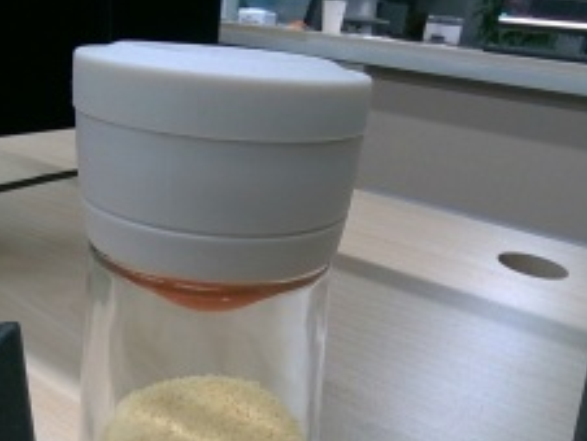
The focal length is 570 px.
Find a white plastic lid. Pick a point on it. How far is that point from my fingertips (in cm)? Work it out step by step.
Where the fingertips would meet: pixel (293, 333), depth ≈ 11.2 cm
White plastic lid: pixel (219, 125), depth ≈ 9.7 cm
Forward = object depth - fingertip depth = 9.7 - 11.2 = -1.5 cm
Right of the fingertips ≈ -1.4 cm
Down from the fingertips ≈ -3.7 cm
Total distance = √(forward² + right² + down²) = √((-1.5)² + (-1.4)² + (-3.7)²) = 4.2 cm
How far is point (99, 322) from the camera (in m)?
0.13
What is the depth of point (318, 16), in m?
2.32
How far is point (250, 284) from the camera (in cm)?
11.1
